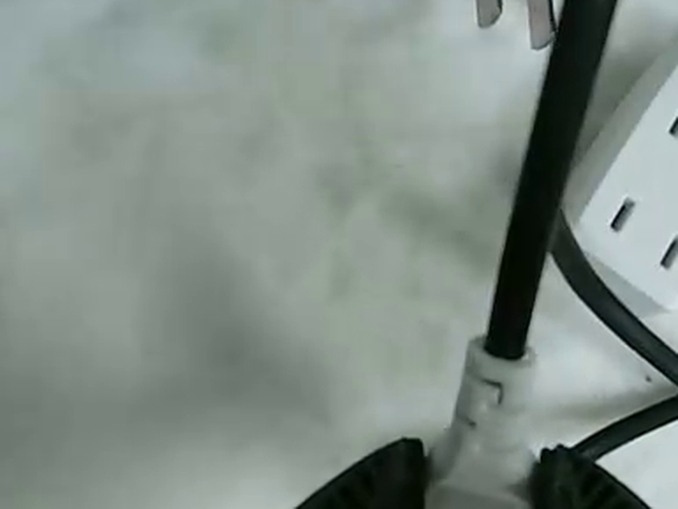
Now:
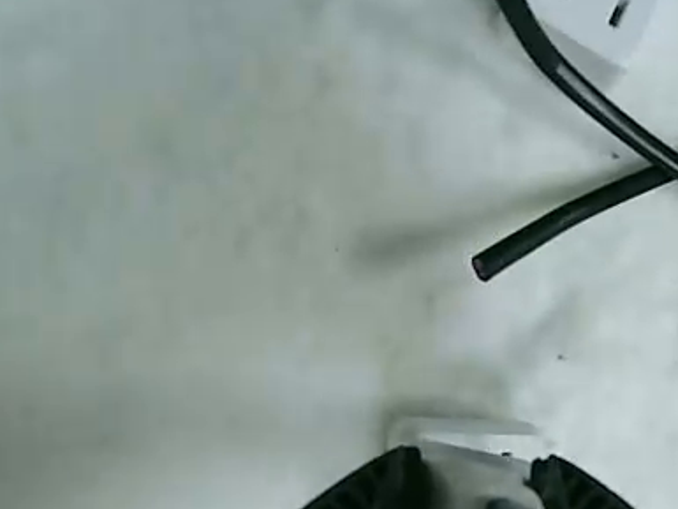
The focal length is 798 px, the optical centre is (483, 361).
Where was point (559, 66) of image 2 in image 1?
[601, 297]
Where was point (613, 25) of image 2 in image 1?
[665, 266]
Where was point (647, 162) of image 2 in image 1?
out of view
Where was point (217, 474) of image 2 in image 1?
out of view
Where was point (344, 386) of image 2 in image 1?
out of view
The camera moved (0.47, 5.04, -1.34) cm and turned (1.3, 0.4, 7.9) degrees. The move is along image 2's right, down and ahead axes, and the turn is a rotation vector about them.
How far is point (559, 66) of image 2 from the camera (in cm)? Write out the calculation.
In image 1: (601, 297)
Lens distortion: small
Without the rotation = (601, 297) rotated by (-1.3, -0.4, -7.9) degrees = (586, 300)
Disparity in y = 300 - 66 = 234 px
Pixels from centre = 300 - 361 = -61 px
Depth = (focal length × move down - pixels from centre × move ahead) / disparity = (798 × 5.04 - (-61) × (-1.34)) / 234 = (4021.92 - 81.74) / 234 = 3940.18 / 234 = 16.8 cm
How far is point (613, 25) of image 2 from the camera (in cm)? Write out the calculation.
In image 1: (665, 266)
Lens distortion: small
Without the rotation = (665, 266) rotated by (-1.3, -0.4, -7.9) degrees = (645, 261)
Disparity in y = 261 - 25 = 236 px
Pixels from centre = 261 - 361 = -100 px
Depth = (focal length × move down - pixels from centre × move ahead) / disparity = (798 × 5.04 - (-100) × (-1.34)) / 236 = (4021.92 - 134) / 236 = 3887.92 / 236 = 16.5 cm
